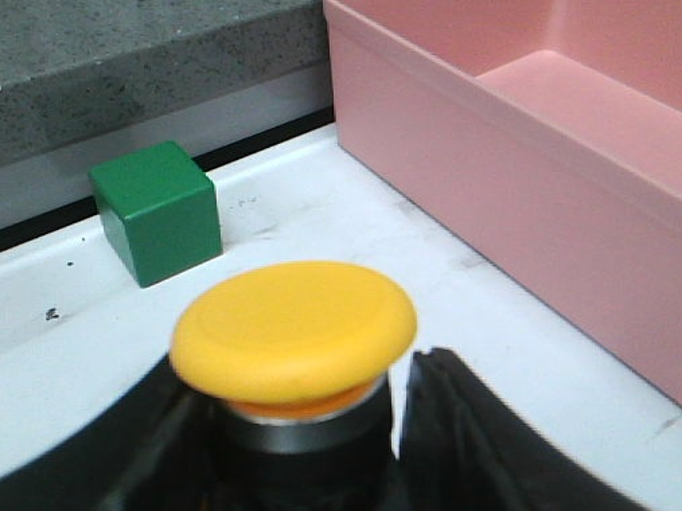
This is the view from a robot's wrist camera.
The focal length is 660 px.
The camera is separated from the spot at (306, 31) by 390 mm.
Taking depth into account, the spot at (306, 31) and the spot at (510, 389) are 234 mm apart.
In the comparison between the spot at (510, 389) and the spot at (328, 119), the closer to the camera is the spot at (510, 389).
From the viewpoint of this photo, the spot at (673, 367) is 286 mm away.
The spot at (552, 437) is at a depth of 285 mm.
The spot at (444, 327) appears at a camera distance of 325 mm.
